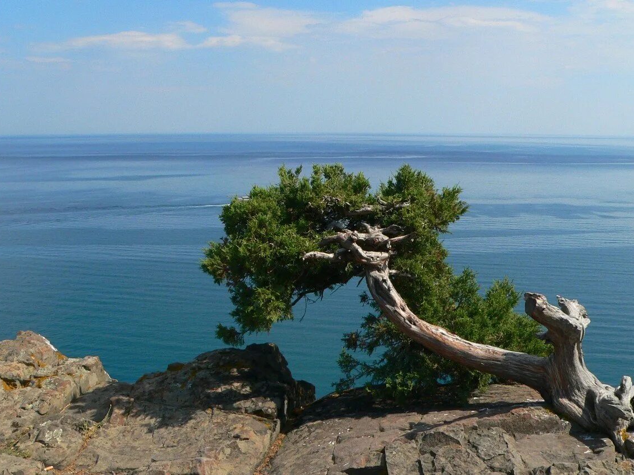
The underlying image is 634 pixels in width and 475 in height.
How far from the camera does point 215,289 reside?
125 feet

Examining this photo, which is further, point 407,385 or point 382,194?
point 382,194

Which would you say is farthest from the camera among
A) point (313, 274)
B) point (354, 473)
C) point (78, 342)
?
point (78, 342)

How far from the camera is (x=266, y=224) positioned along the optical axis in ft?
54.9

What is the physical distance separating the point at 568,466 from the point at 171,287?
99.3 feet

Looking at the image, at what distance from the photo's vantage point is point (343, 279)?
1841cm

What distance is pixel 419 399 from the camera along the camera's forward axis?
1644 cm

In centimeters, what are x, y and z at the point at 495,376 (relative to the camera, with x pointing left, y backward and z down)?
(-465, -1608, 361)

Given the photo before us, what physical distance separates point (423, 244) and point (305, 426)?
5.86 metres

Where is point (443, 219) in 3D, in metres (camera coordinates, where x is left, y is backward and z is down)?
(-3.63, -17.79, -0.50)

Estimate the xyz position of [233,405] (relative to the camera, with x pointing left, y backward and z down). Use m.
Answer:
(2.15, -16.14, 4.35)

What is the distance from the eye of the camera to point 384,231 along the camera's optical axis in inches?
683

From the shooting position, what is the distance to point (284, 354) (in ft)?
92.6

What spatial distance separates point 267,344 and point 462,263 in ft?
82.5

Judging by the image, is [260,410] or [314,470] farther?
[260,410]

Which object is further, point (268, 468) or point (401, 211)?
point (401, 211)

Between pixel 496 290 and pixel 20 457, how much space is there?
1326 cm

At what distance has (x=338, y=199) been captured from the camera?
17.7 m

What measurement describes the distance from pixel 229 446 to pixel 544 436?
23.0ft

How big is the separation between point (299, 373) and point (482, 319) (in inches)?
436

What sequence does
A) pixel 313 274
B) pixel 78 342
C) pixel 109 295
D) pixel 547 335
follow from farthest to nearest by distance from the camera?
pixel 109 295, pixel 78 342, pixel 313 274, pixel 547 335

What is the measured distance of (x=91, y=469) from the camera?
1385 centimetres

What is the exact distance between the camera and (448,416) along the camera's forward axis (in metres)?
14.5
